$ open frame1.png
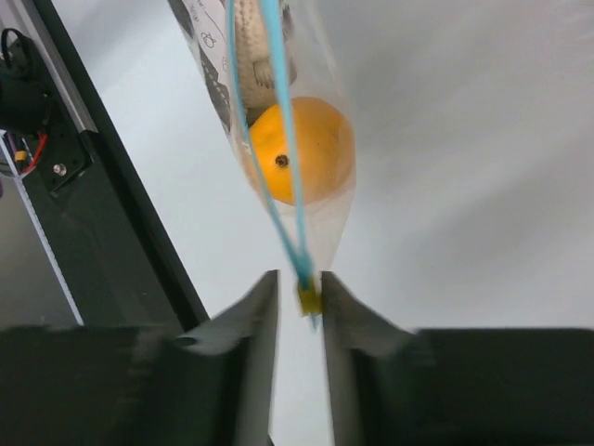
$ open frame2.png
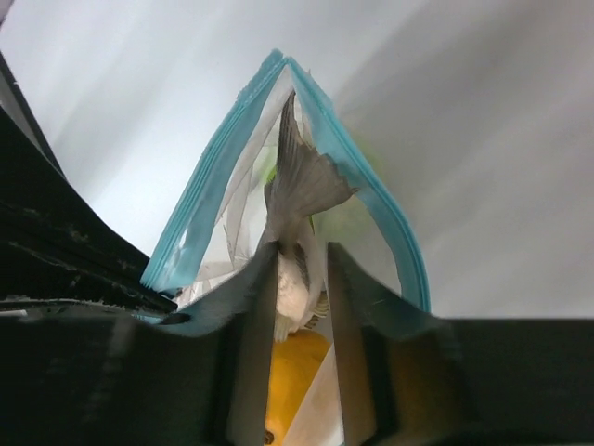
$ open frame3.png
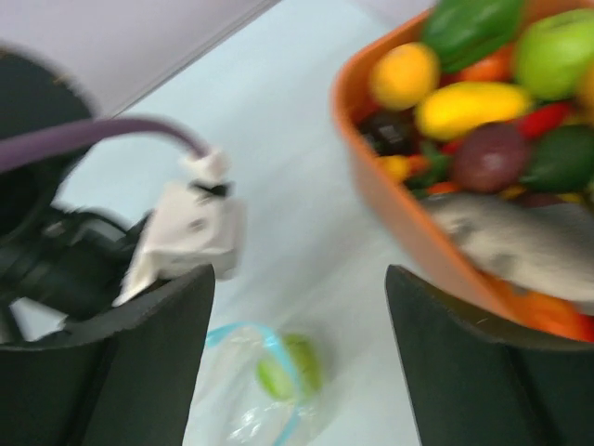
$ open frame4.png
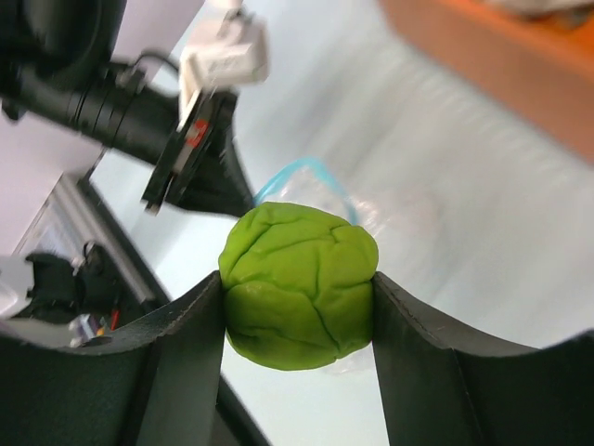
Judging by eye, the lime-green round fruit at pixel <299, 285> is 5.1 in from the camera.
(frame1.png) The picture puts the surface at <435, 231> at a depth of 12.0 in.
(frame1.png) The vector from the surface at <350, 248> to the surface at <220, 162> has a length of 6.1 in.
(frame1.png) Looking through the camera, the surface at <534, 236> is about 11.0 in away.
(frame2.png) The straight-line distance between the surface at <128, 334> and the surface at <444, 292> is 8.7 in.
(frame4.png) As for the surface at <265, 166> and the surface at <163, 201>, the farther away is the surface at <265, 166>.
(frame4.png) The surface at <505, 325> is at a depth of 12.9 in.
